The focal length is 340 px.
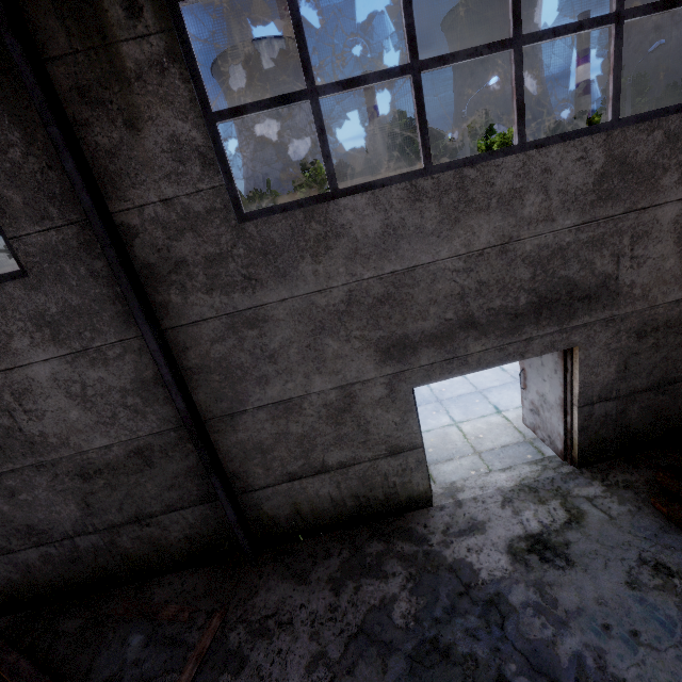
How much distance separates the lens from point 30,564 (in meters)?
5.15

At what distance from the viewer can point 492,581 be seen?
4285 mm

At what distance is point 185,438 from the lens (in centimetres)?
468

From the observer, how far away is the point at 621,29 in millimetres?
3600

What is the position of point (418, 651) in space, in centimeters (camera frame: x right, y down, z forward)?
(86, 347, 381)

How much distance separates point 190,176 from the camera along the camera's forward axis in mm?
3635

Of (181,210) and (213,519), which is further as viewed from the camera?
(213,519)

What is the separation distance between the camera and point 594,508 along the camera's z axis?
15.9ft

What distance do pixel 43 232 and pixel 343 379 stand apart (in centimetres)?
378

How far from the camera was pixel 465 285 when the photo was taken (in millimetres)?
4312

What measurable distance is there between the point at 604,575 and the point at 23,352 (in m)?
7.43

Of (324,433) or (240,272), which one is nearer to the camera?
(240,272)

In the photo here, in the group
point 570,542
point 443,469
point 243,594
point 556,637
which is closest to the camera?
point 556,637

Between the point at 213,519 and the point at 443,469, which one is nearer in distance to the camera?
the point at 213,519

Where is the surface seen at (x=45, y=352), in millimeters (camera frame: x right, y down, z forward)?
(-3567, 135, 4113)

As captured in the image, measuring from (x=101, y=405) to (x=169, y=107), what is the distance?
3601mm

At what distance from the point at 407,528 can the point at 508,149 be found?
5316 mm

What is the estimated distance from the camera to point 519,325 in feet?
15.0

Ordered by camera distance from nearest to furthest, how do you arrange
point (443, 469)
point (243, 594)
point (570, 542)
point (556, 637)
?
1. point (556, 637)
2. point (570, 542)
3. point (243, 594)
4. point (443, 469)

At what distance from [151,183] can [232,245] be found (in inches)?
39.6

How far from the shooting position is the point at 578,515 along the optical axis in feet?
15.8

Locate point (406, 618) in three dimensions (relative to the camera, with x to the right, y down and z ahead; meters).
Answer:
(0.79, 3.36, 4.13)

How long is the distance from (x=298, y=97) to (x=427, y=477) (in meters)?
5.28
